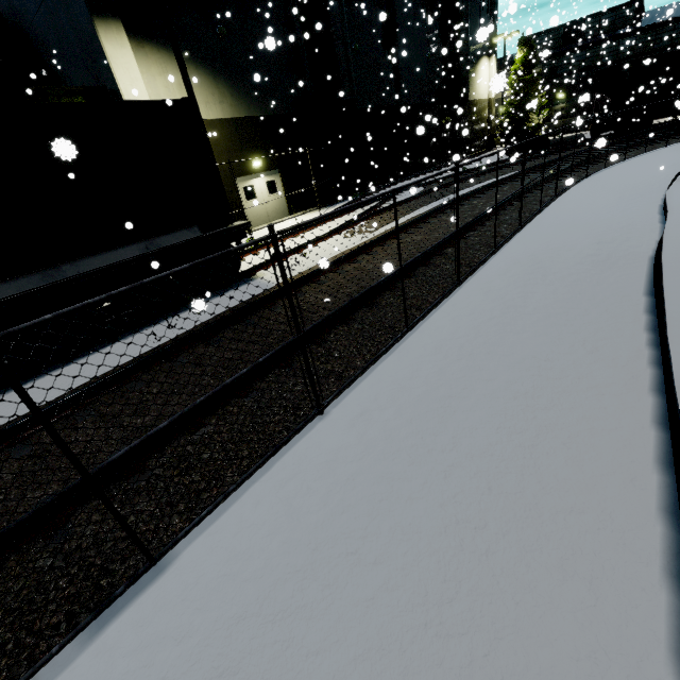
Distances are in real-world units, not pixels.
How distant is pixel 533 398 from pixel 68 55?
70.0ft

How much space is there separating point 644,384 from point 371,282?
4.77 m

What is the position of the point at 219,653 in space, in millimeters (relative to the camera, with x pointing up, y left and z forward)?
(-2027, 779, 2195)

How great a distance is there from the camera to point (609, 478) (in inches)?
121

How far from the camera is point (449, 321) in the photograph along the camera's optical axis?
546 centimetres

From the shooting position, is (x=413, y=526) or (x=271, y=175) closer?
(x=413, y=526)

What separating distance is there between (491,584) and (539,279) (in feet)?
17.9

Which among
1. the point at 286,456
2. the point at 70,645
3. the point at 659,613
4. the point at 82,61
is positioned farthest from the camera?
the point at 82,61

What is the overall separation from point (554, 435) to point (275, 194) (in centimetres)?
1873

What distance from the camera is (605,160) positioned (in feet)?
53.6

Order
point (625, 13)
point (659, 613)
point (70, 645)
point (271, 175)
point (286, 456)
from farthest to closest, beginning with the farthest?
point (625, 13), point (271, 175), point (286, 456), point (70, 645), point (659, 613)

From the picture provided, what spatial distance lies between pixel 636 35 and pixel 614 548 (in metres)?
49.4

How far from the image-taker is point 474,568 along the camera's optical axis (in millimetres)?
2609

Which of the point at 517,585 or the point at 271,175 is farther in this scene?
the point at 271,175

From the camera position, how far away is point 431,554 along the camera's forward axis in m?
2.68

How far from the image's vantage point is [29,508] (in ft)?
11.2

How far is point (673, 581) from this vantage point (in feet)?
7.69

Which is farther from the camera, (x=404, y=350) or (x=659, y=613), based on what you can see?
(x=404, y=350)

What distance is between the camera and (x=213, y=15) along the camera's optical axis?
1470 cm

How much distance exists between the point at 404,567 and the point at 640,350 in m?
4.32

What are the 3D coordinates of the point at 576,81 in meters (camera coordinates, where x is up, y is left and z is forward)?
(27.18, -24.84, 35.72)

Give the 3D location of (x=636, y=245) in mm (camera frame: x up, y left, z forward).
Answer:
(2005, -6332, 7250)

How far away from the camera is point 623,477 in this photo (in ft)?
10.1
